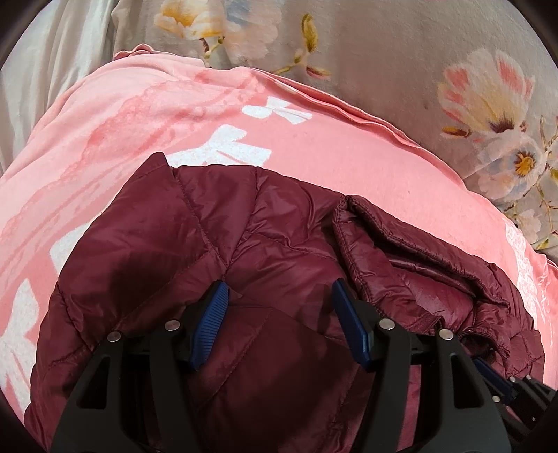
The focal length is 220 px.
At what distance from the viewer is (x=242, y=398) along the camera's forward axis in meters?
0.078

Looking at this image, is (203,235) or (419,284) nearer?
(203,235)

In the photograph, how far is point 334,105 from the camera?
12.69 inches

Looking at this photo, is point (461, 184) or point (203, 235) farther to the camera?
point (461, 184)

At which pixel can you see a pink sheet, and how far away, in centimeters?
[348,150], 27.2 centimeters

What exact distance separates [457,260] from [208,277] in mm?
214

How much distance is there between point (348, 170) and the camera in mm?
243

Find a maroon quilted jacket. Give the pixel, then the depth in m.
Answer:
(265, 223), 0.147 m

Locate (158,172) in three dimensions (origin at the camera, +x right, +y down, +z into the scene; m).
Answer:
(-0.071, -0.032, 0.110)

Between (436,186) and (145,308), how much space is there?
1.182 ft

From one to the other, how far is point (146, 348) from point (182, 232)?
0.065 meters

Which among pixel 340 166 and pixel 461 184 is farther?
pixel 461 184

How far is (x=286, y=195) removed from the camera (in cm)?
16.6

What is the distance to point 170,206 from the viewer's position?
0.347 ft

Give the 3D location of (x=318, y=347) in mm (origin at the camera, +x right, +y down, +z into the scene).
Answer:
(22, 66, 102)

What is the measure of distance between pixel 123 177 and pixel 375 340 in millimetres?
242

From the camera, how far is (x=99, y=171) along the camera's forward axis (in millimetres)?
175

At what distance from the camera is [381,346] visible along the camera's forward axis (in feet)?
0.211

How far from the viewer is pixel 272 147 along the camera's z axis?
0.250 meters
